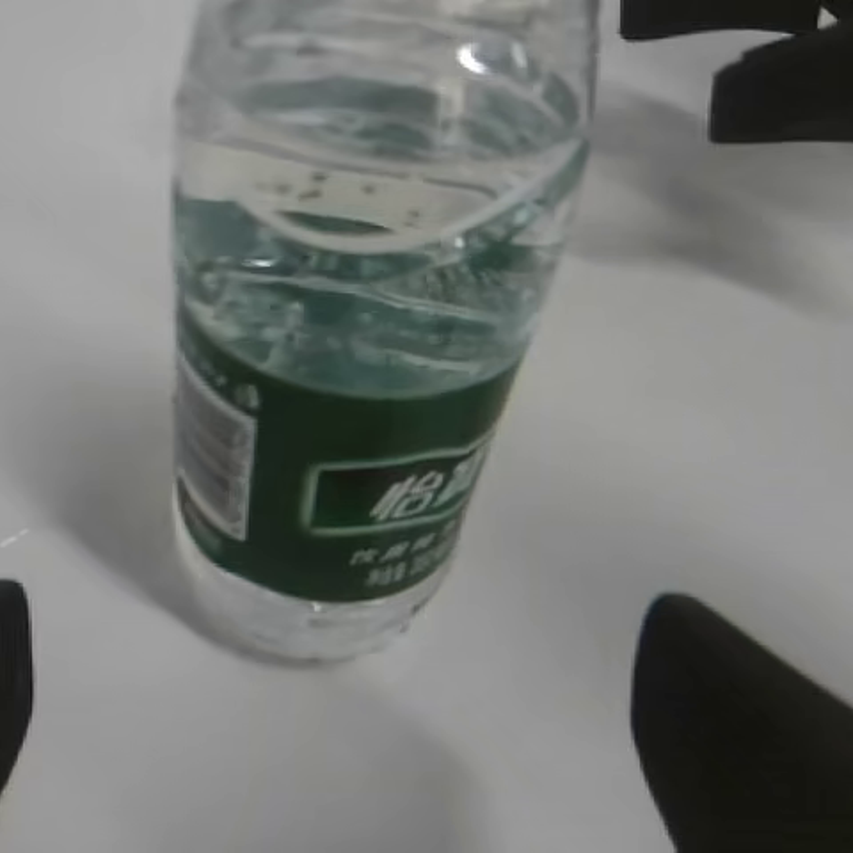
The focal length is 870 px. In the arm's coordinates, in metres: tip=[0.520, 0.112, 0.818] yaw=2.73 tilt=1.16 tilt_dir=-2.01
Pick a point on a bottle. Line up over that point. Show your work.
Bottle: pixel (363, 354)
Spot straight below the gripper: (320, 794)
Error right in the picture ≈ 0.001 m
Error up in the picture ≈ 0.030 m
Picture right, in the arm's axes = (cos(yaw), sin(yaw)) = (cos(2.73), sin(2.73)) = (-0.916, 0.400)
Picture up, in the arm's axes = (-sin(yaw), cos(yaw)) = (-0.400, -0.916)
Move = error right × picture right + error up × picture up = 0.001 × (-0.916, 0.400) + 0.030 × (-0.400, -0.916) = (-0.013, -0.027) m
Target = tip + move = (0.520, 0.112) + (-0.013, -0.027) = (0.507, 0.085) m
Length of the move = √((-0.013)² + (-0.027)²) = 0.030 m
Lined up before the move (within 0.02 m)? 0.030 ≥ 0.02, so no
